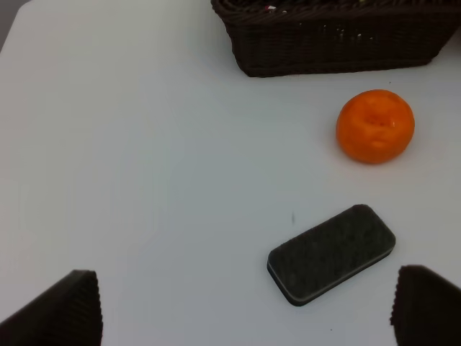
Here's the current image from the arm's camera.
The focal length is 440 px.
Is 50 cm more than the distance from the fingertips to the orange? Answer yes or no. Yes.
Is 70 cm more than the distance from the fingertips to the dark brown basket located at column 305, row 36? Answer yes or no. Yes.
